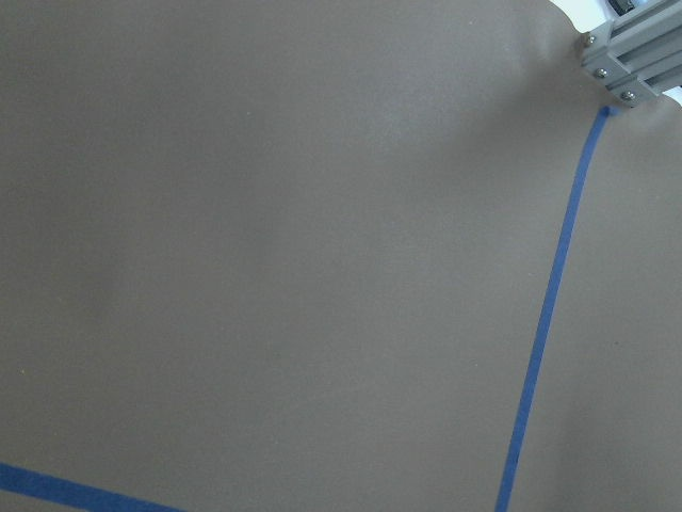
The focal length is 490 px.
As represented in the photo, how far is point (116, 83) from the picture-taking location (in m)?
0.245

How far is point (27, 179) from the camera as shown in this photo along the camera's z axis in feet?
0.737

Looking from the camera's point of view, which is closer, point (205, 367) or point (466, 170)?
point (205, 367)

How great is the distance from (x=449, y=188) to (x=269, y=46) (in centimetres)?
14.0

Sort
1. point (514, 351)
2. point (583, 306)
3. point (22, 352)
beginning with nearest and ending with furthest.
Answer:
point (22, 352) < point (514, 351) < point (583, 306)

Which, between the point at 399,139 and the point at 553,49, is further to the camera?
the point at 553,49

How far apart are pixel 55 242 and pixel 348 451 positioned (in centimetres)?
18.4

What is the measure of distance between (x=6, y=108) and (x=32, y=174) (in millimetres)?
32

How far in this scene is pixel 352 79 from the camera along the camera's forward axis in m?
0.300

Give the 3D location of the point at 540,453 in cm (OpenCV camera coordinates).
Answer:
(13.3, 13.1, 33.0)

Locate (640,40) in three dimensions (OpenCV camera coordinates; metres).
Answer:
(0.207, -0.151, 0.340)

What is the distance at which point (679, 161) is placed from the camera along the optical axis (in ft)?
1.384

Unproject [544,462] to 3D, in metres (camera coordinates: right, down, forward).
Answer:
(0.136, 0.137, 0.330)

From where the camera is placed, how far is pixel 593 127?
0.381 metres

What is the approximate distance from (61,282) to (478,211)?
247 mm

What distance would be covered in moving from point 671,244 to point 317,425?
1.096 ft

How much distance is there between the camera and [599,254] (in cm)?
37.2

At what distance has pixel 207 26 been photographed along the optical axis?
0.266 m

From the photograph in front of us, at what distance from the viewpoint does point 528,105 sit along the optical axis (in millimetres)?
356

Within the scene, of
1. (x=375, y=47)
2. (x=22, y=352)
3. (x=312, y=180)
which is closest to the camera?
(x=22, y=352)

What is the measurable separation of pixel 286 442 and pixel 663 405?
12.13 inches

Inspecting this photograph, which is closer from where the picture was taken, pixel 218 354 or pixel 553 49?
pixel 218 354

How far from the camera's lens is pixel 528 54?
0.360 meters
